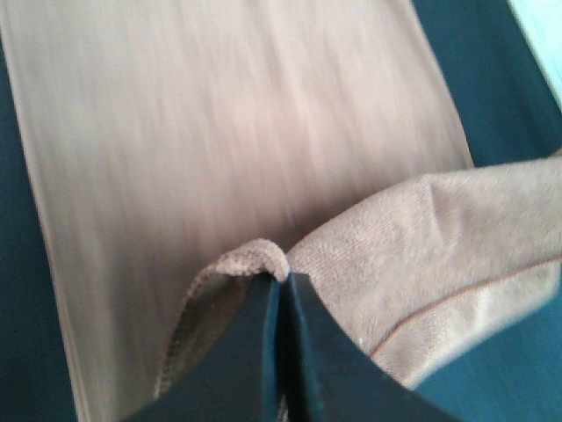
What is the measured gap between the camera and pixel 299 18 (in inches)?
12.29

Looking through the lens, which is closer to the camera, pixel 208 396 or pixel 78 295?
pixel 208 396

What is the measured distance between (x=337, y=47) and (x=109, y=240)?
0.701 feet

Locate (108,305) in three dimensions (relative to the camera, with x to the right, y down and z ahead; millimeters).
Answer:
(-80, 53, 204)

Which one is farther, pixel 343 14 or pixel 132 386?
pixel 343 14

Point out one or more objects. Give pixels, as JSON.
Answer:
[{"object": "towel", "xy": [255, 258]}]

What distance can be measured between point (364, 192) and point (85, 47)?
19.0 centimetres

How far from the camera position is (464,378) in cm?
29.7

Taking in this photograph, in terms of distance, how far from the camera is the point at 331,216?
0.278m

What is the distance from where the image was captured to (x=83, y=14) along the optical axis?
23.5 centimetres

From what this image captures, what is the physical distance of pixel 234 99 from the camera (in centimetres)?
26.7

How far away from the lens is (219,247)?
236 millimetres

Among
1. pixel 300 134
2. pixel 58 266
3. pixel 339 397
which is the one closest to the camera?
pixel 339 397

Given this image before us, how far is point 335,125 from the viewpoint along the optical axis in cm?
30.2

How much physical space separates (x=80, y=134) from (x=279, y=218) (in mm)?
116

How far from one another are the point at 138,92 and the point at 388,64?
0.663 feet

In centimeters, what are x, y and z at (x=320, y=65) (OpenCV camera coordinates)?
(3.0, -9.0, 31.0)

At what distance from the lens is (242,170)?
257 mm
